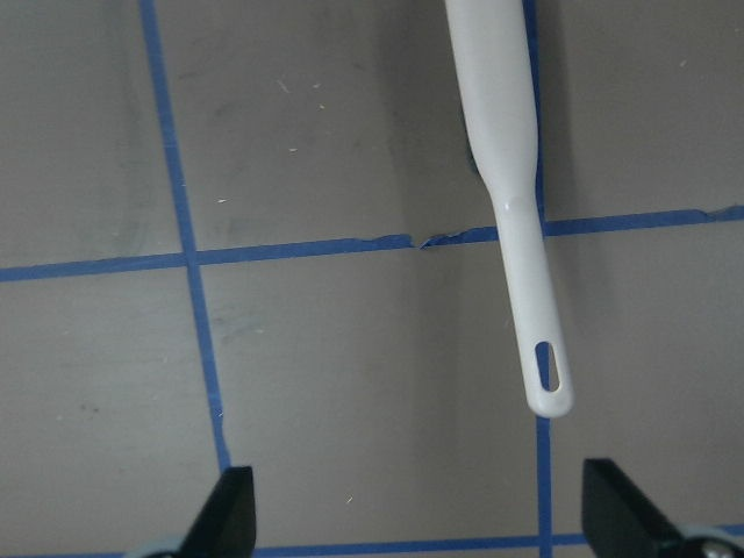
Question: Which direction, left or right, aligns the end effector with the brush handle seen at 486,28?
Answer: right

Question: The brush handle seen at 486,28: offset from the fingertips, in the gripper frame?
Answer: 0.046 m right, then 0.177 m up, then 0.144 m forward

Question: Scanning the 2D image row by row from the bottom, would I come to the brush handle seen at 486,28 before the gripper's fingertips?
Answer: no

